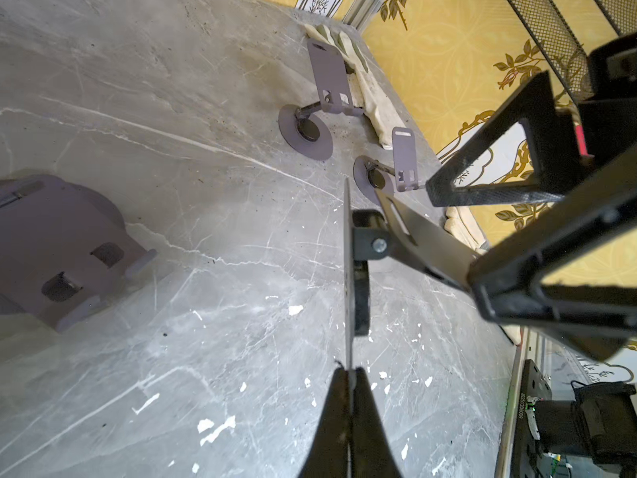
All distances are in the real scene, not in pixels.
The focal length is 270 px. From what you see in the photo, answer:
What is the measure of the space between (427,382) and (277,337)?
7.78 inches

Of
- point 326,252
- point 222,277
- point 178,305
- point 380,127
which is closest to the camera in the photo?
point 178,305

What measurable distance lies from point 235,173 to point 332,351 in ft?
0.633

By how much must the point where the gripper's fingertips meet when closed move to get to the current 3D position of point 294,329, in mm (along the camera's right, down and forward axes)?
(-30, 29, 154)

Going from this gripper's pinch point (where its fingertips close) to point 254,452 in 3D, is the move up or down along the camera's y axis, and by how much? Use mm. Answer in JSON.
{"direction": "down", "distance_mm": 95}

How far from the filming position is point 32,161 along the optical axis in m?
0.200

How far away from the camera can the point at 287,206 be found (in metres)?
0.299

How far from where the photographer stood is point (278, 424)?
215 millimetres

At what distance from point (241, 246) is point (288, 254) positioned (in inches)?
1.84

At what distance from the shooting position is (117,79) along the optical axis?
251mm

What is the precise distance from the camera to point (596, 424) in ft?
1.018

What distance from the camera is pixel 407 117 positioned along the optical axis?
568 mm

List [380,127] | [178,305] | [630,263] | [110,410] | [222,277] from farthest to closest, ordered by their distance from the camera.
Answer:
[630,263] → [380,127] → [222,277] → [178,305] → [110,410]

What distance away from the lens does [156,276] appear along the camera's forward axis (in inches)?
8.29

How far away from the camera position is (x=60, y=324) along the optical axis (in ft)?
0.527

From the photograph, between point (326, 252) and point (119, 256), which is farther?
point (326, 252)

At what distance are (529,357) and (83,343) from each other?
0.616 m

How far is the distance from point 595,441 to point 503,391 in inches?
4.10

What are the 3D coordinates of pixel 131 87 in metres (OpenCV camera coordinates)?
(-0.168, -0.129, 0.256)

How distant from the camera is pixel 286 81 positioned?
385 mm

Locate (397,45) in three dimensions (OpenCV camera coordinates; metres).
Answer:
(0.187, -0.424, 0.598)

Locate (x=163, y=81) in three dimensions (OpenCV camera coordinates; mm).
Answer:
(-151, -146, 276)

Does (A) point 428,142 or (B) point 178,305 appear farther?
(A) point 428,142

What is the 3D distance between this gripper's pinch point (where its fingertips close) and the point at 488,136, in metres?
0.130

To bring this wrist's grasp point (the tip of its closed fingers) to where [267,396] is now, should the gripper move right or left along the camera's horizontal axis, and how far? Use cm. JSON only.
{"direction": "left", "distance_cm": 4.8}

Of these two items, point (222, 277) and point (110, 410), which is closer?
point (110, 410)

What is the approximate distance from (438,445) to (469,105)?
23.24 inches
